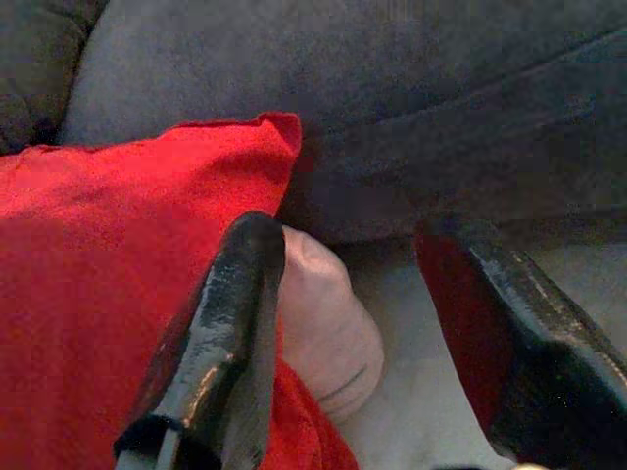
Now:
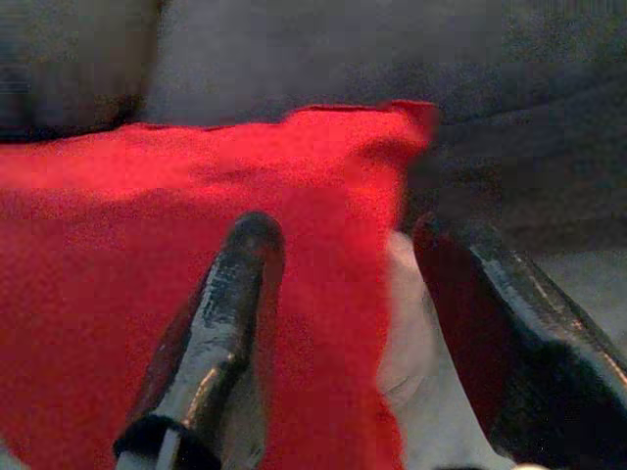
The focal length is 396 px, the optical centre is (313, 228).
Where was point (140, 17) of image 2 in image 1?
[53, 43]
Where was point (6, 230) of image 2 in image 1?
out of view
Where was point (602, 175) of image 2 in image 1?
[507, 176]
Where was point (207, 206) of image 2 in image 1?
[63, 227]
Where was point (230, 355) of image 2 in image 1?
on the gripper
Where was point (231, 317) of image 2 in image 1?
on the gripper
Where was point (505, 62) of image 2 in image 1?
[385, 66]
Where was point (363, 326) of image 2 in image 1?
hidden
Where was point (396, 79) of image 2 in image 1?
[281, 90]
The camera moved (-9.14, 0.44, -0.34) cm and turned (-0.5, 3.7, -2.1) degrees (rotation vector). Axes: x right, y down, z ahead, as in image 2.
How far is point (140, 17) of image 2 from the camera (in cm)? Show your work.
Match in image 1: (53, 43)
Lens distortion: small
Corrected for the turn = (53, 43) rotated by (0.5, -3.7, 2.1) degrees = (21, 20)
Disparity in x = 21 - 140 = -119 px
Pixels from centre = 21 - 313 = -292 px
Depth = (focal length * move right - pixels from centre * move ahead) / disparity = (396 * (-9.14) - (-292) * (-0.34)) / (-119) = (-3619.44 - 99.28) / (-119) = -3718.72 / (-119) = 31.2 cm
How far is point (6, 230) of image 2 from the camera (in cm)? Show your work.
Match in image 1: out of view, so can't triangulate
Depth by eye ~ 23.5 cm
